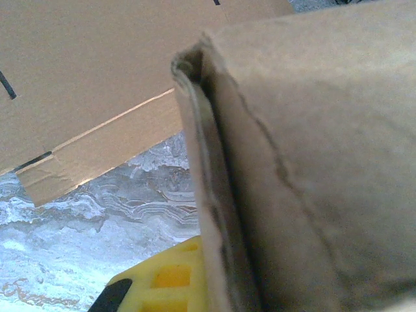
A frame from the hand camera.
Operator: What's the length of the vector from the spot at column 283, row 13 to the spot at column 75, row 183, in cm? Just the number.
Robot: 25.7
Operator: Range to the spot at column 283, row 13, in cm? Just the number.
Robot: 25.5
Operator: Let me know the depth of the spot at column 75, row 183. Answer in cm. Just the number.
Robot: 22.3
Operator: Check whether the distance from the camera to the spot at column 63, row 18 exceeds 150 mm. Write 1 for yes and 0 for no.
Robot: 1
